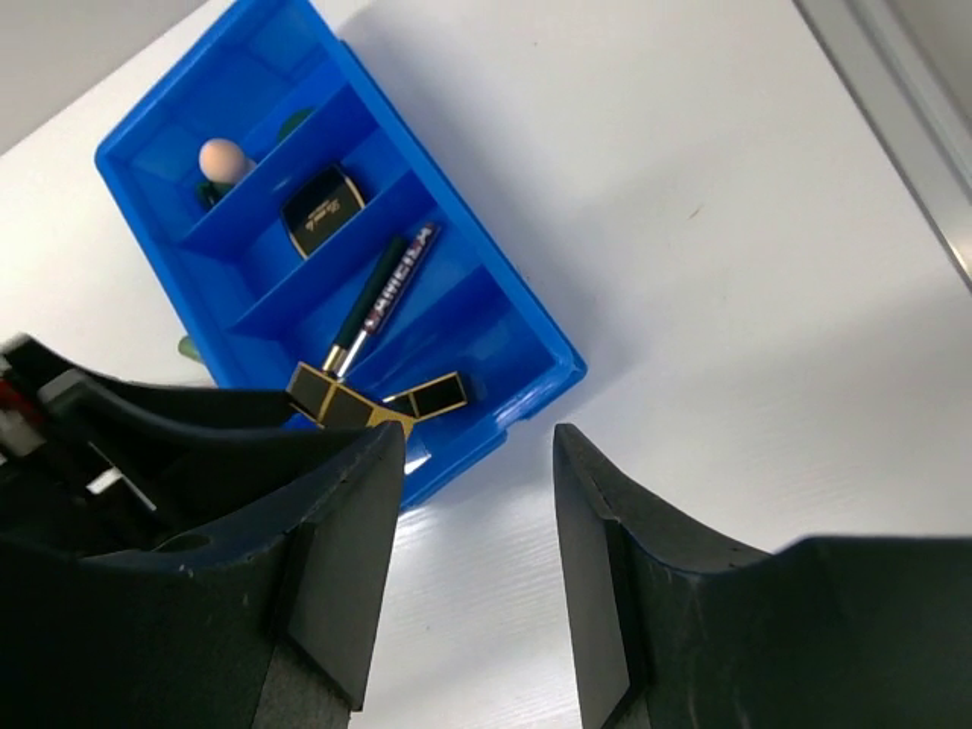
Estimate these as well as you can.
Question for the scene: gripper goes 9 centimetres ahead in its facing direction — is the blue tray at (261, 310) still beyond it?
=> Yes.
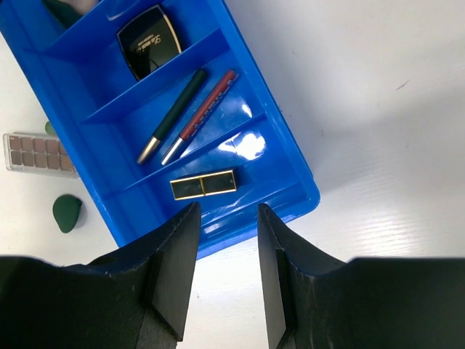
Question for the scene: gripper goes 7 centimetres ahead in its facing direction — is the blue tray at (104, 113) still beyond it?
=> Yes.
